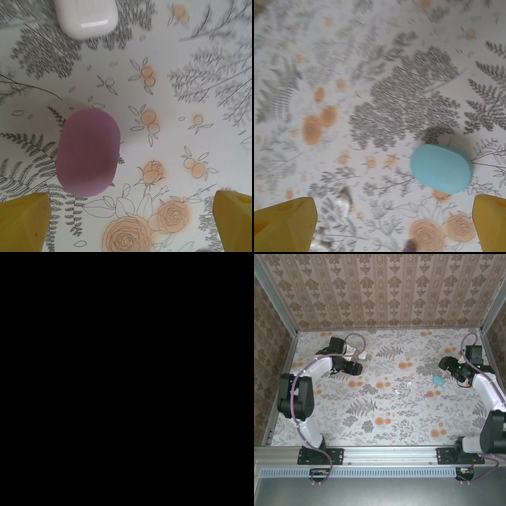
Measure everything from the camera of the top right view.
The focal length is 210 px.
jaw tips to the teal case at 441,168 forward along the gripper's pointing direction: 3.4 inches
lateral correction for the teal case at 441,168: Right
